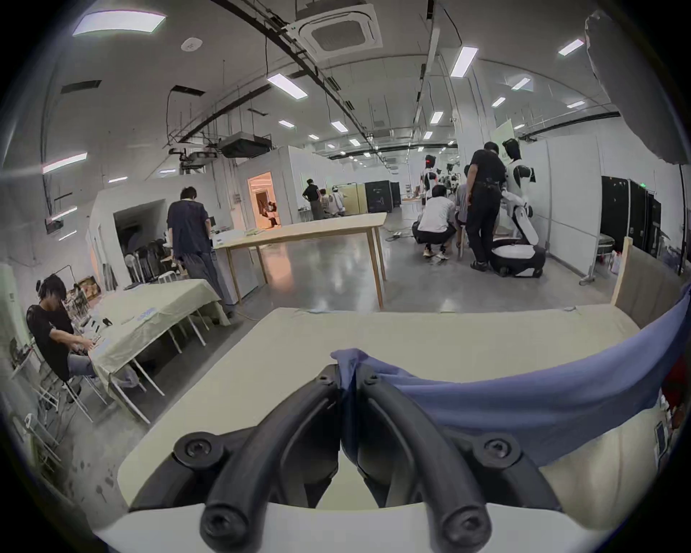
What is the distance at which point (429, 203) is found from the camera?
8.223 ft

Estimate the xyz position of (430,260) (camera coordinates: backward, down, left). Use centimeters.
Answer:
(-267.7, -23.1, -117.9)

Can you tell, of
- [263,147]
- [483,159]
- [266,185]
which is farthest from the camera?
[266,185]

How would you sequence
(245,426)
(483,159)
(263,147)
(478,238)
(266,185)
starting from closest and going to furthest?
1. (245,426)
2. (483,159)
3. (478,238)
4. (263,147)
5. (266,185)

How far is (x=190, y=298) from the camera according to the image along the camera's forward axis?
129.3 cm

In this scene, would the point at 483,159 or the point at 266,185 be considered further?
the point at 266,185

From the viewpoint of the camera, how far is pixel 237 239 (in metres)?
1.952

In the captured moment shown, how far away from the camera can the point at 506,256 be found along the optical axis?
1.757 metres

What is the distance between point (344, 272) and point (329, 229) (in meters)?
1.234

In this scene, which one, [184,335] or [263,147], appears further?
[263,147]

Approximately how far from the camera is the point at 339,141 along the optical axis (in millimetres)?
6377

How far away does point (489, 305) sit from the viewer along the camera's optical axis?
4.897 feet

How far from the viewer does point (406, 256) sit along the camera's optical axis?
9.728ft

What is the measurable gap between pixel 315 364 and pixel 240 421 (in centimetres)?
31.7

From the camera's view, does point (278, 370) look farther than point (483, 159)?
No

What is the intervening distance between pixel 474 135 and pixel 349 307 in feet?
17.664

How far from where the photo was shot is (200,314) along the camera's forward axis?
1684 mm

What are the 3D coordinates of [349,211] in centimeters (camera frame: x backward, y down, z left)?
(-725.0, -238.9, -13.9)

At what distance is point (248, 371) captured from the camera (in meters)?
0.654

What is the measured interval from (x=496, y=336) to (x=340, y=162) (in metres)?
7.644

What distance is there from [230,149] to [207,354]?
6.187 metres

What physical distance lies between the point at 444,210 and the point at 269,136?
6557mm

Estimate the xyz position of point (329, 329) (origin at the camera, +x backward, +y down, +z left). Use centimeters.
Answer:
(-83.9, 22.2, 7.0)
